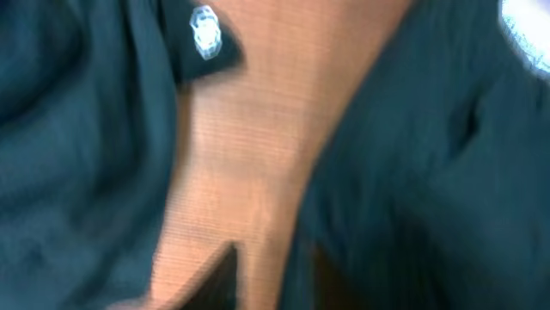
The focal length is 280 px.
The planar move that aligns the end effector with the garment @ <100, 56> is 3.6 inches to the left and 2.2 inches up.
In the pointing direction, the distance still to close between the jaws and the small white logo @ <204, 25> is 5.1 inches.
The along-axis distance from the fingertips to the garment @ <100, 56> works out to 3.2 inches.
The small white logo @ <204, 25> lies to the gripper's left.
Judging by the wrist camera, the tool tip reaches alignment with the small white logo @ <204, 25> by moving up.
